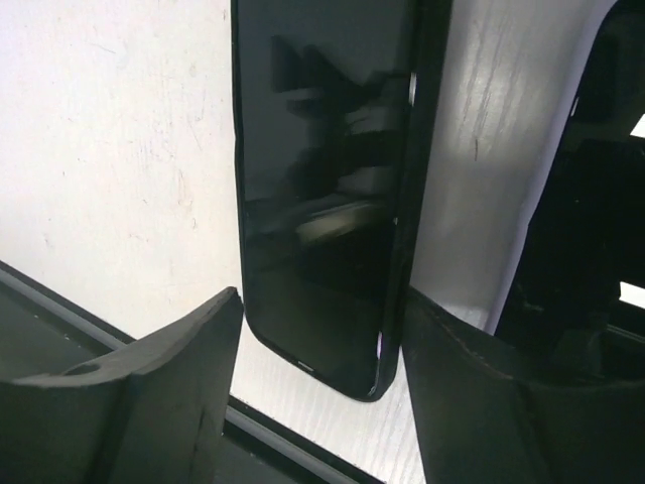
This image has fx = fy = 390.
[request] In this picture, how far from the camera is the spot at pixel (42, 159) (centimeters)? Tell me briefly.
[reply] The spot at pixel (42, 159) is at a depth of 23.4cm.
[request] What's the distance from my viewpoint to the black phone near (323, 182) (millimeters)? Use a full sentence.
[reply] The distance between the lens and the black phone near (323, 182) is 129mm.
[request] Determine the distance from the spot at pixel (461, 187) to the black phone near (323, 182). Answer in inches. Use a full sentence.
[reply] The segment joining the spot at pixel (461, 187) and the black phone near (323, 182) has a length of 1.8in.
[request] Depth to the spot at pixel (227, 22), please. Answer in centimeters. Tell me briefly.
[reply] The spot at pixel (227, 22) is at a depth of 14.5cm.
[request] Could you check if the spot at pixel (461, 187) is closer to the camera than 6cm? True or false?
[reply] false
